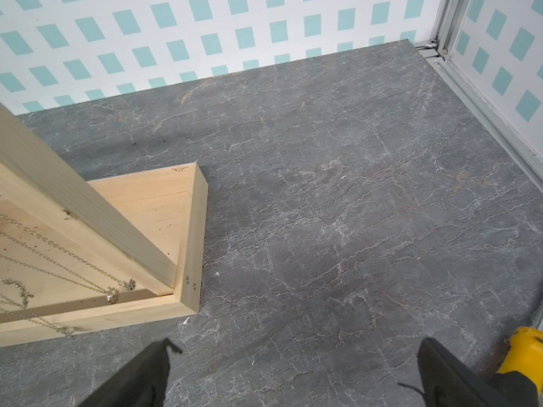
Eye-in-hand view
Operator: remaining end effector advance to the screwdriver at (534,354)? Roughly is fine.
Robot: 0.06 m
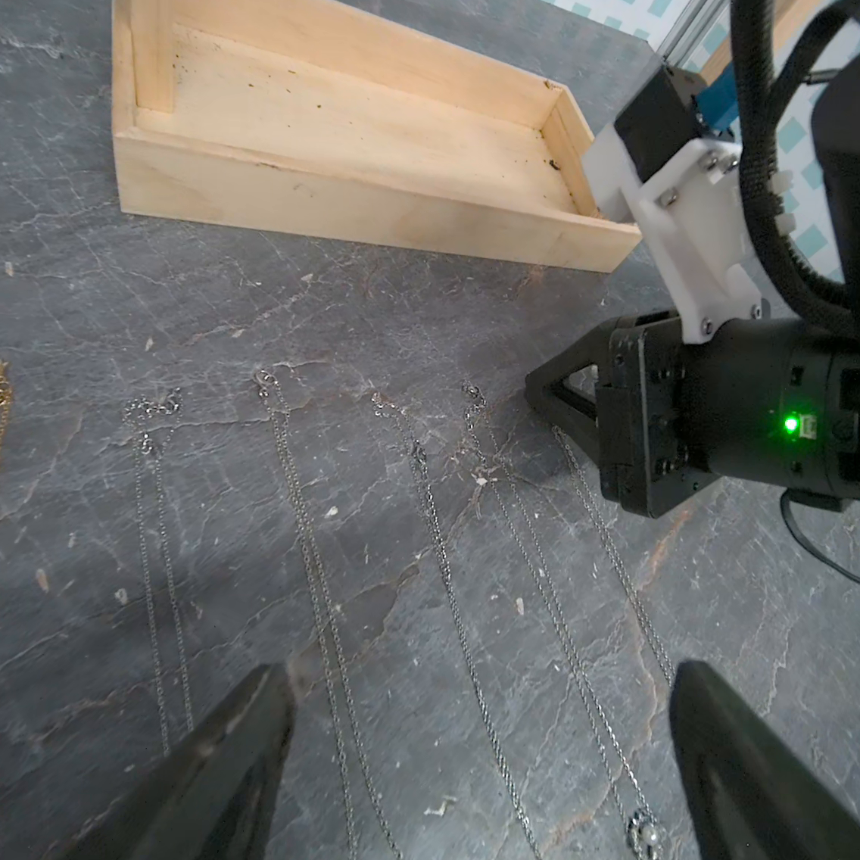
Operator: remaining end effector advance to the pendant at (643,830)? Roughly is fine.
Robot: 0.05 m
